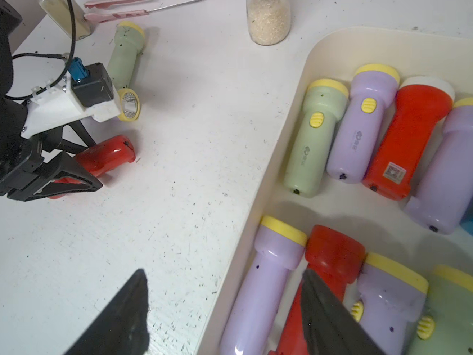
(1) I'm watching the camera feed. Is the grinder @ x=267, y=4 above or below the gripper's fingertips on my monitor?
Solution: Above
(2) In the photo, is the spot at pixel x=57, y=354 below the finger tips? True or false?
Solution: True
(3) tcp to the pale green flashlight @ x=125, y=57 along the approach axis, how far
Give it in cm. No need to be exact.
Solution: ~34 centimeters
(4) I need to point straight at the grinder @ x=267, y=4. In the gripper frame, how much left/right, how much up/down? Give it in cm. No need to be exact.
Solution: Right: 5 centimeters, then up: 10 centimeters
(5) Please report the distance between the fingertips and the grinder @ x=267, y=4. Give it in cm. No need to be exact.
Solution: ~32 centimeters
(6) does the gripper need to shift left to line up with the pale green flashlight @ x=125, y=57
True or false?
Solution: True
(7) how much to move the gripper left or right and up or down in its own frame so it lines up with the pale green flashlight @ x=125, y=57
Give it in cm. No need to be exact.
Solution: Left: 16 centimeters, then up: 3 centimeters
